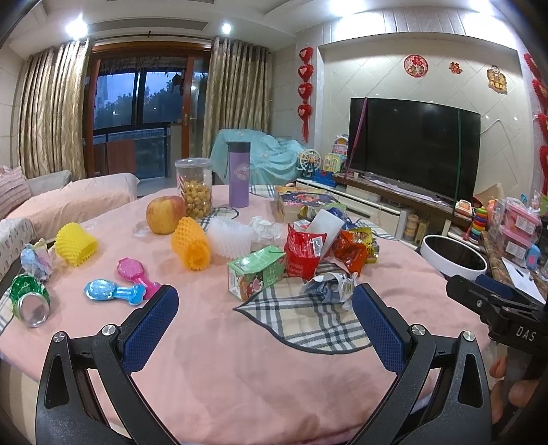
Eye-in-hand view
**Question:** the camera and the green juice carton @ (255, 274) less than 10 cm apart? (yes/no)
**Answer:** no

**Question:** Nearer to camera: the apple @ (164, 213), or the red snack bag @ (304, 253)? Use a full sentence.
**Answer:** In the depth comparison of the apple @ (164, 213) and the red snack bag @ (304, 253), the closer one is the red snack bag.

**Question:** Calculate the distance from the crumpled silver wrapper @ (328, 285) to the pink-covered table @ (239, 359). Use a full sentence.
**Answer:** Taking depth into account, the crumpled silver wrapper @ (328, 285) and the pink-covered table @ (239, 359) are 14.0 cm apart.

**Question:** I need to know which is nearer the camera, the crumpled silver wrapper @ (328, 285) or the pink-covered table @ (239, 359). Use a full sentence.
**Answer:** Of the crumpled silver wrapper @ (328, 285) and the pink-covered table @ (239, 359), the camera is closer to the pink-covered table.

**Question:** Please report the distance between the lens and the TV @ (411, 144). Use a full sentence.
**Answer:** The TV @ (411, 144) appears at a camera distance of 124.1 cm.

**Question:** From where the camera is, is the purple bottle @ (238, 174) the more distant one compared to point (110, 226)? (yes/no)
**Answer:** yes

**Question:** Would point (387, 190) be farther from the viewpoint than the snack jar @ (193, 188)? (yes/no)
**Answer:** yes

